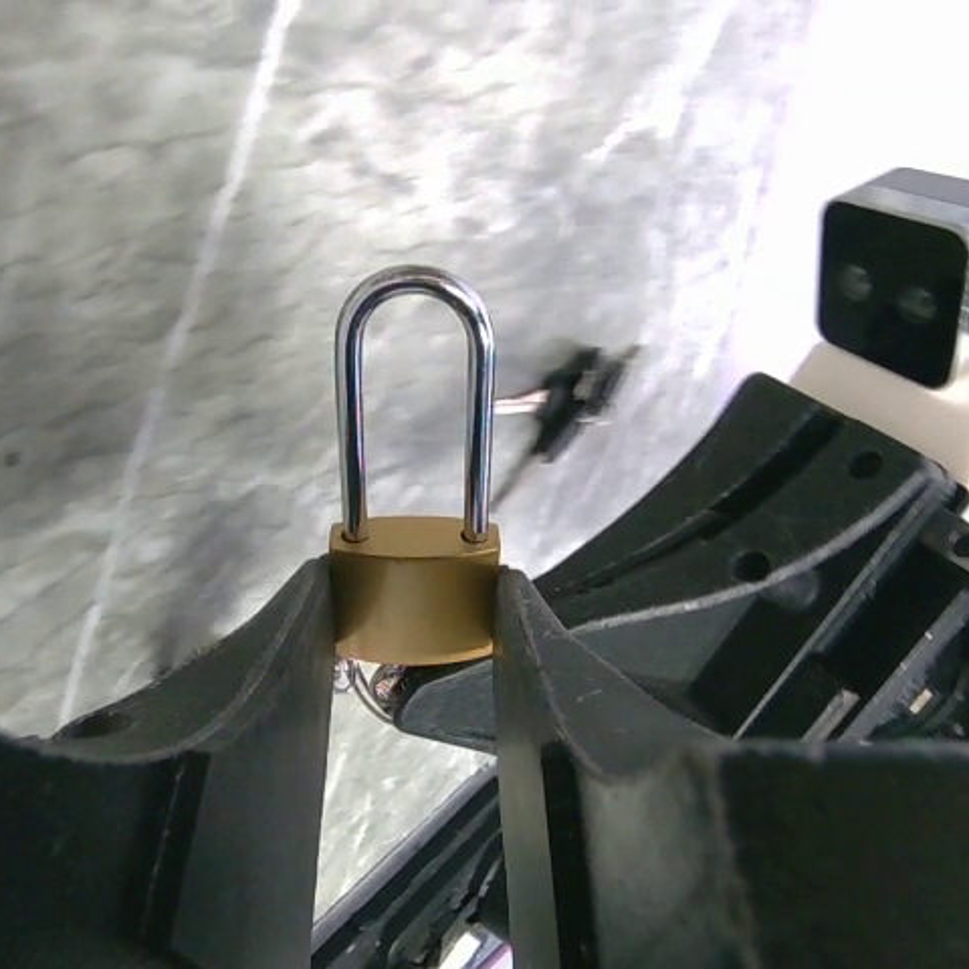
width of the brass padlock = 24 mm
the silver shackle range from camera = 111 mm
the brass padlock camera depth = 133 mm
